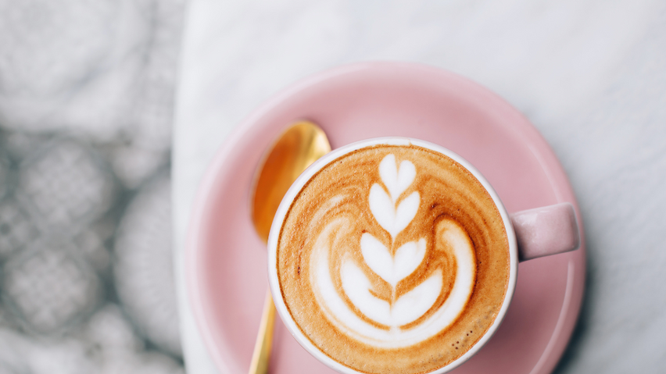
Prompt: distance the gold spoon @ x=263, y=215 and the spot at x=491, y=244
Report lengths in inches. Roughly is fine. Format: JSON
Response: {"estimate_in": 3}

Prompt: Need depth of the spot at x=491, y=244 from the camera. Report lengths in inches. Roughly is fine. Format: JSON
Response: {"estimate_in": 10}

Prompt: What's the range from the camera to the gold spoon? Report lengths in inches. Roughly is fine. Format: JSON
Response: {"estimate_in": 11}

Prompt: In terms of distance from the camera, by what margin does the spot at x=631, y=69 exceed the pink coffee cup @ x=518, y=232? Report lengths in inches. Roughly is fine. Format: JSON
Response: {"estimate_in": 2}

